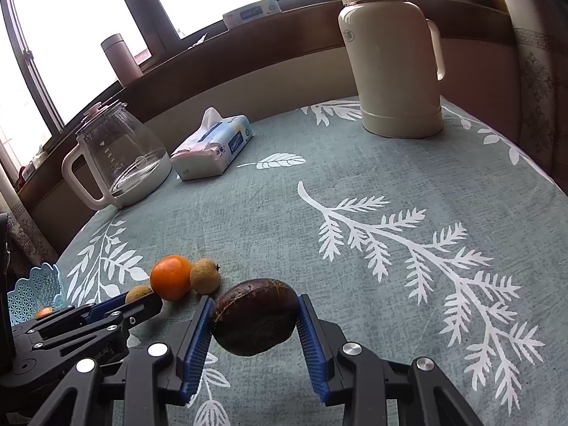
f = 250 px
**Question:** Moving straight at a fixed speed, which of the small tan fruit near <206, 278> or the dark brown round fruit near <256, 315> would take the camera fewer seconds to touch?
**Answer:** the dark brown round fruit

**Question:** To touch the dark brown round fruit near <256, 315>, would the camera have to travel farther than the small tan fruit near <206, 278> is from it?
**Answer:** no

